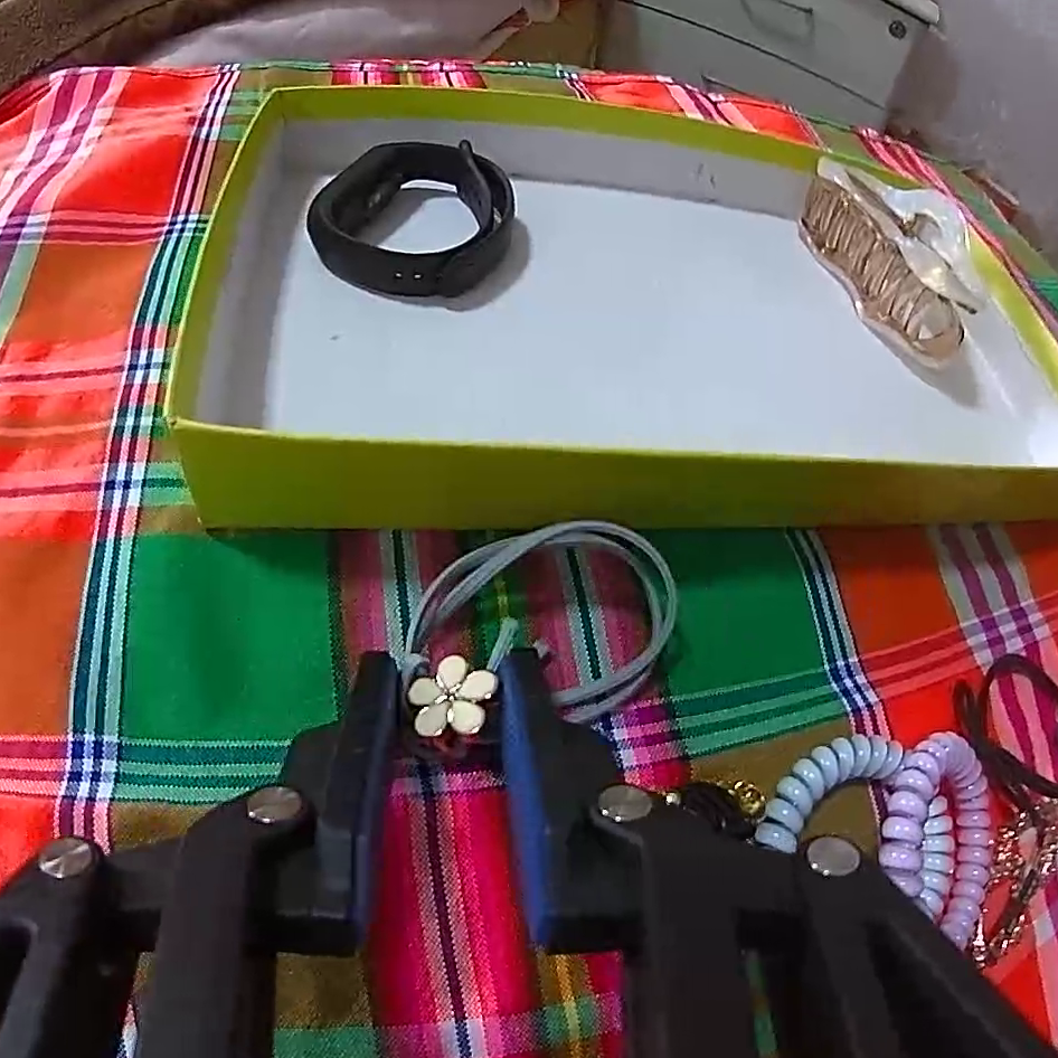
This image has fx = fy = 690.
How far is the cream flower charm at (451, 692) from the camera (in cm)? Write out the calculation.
Real size ≈ 1.6 cm
Edges: (435, 737), (464, 657)
Size in pixels = sqrt((464 - 435)^2 + (737 - 657)^2) = 85 px
Distance from the camera = focal length * real size / size in pixels = 690 * 1.6 / 85 = 13.0 cm
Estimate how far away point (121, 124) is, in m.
0.22
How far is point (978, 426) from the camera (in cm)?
18.5
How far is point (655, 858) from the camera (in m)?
0.07
